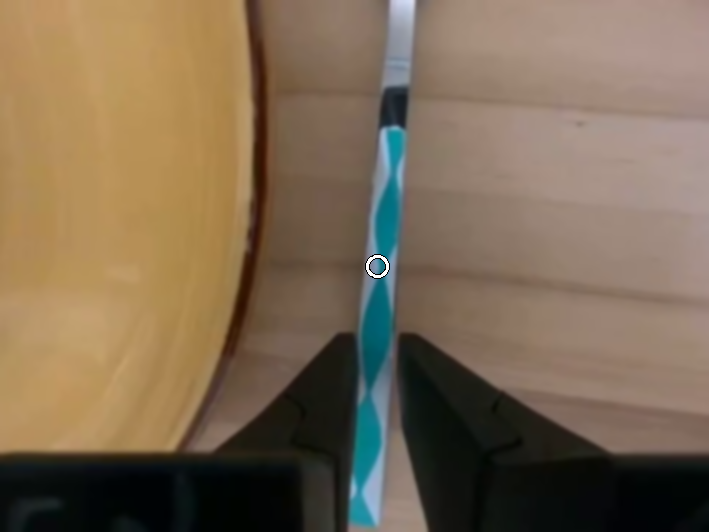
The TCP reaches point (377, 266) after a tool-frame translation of 1 millimeter to the left, 17 millimeters up and 8 millimeters forward.
